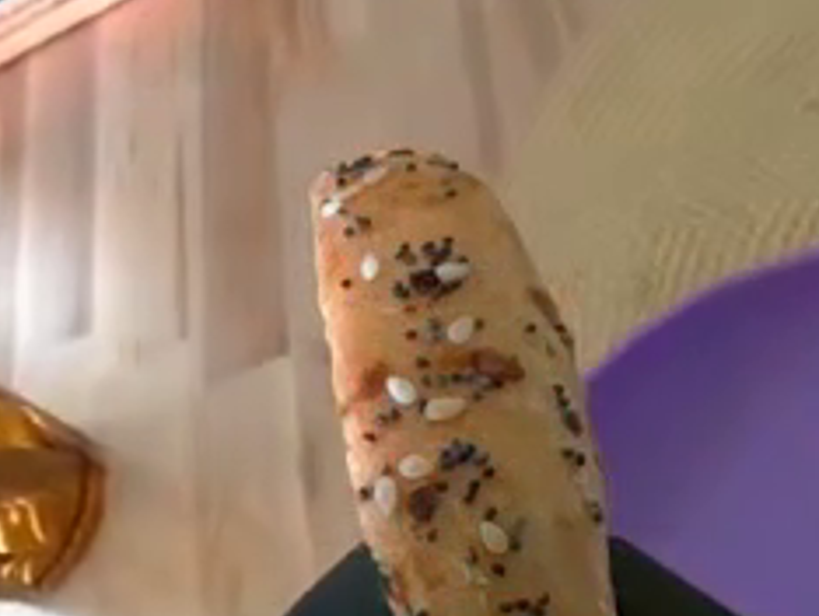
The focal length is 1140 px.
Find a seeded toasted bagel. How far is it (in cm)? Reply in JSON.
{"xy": [470, 456], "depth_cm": 8.9}
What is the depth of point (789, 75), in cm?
31.0
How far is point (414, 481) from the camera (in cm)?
8.9
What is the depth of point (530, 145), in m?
0.351
